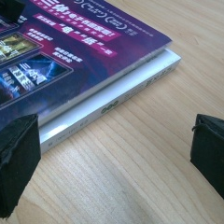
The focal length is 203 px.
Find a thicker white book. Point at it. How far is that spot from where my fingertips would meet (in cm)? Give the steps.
Where the fingertips would meet: at (114, 123), depth ~ 11.2 cm
Thicker white book: at (120, 98), depth ~ 19.3 cm
Forward = object depth - fingertip depth = 19.3 - 11.2 = 8.1 cm
Right of the fingertips ~ 1.3 cm
Down from the fingertips ~ -1.9 cm
Straight-line distance = sqrt(forward**2 + right**2 + down**2) = sqrt(8.1**2 + 1.3**2 + (-1.9)**2) = 8.4 cm
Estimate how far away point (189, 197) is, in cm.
15.0
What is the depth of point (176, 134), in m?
0.183
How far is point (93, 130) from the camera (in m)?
0.181
